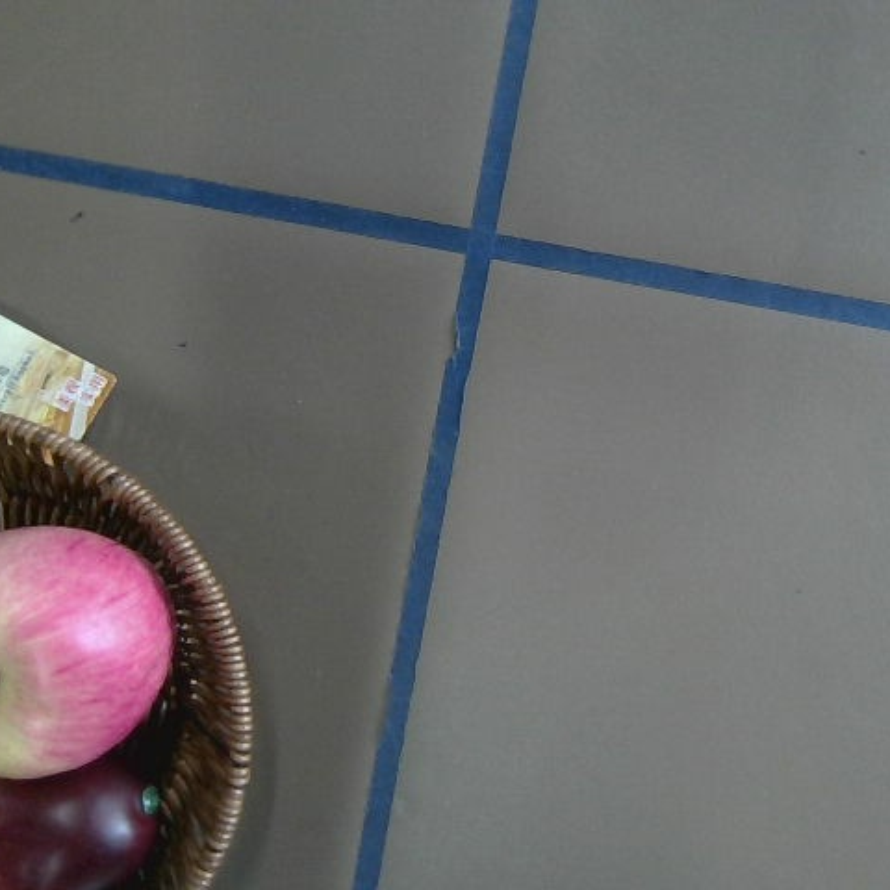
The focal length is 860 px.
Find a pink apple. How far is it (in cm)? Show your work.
Location: (62, 625)
Edges: (61, 527), (61, 770)
Apparent size = 770 − 527 = 243 px
Physical size ≈ 7.8 cm
Depth = focal length × physical size ÷ apparent size = 860 × 7.8 ÷ 243 = 27.6 cm
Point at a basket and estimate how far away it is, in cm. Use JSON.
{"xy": [15, 473], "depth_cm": 32.2}
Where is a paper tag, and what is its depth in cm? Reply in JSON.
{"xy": [12, 371], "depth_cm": 33.5}
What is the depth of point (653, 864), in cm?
35.1
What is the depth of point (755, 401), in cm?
33.9
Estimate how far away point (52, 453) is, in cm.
30.2
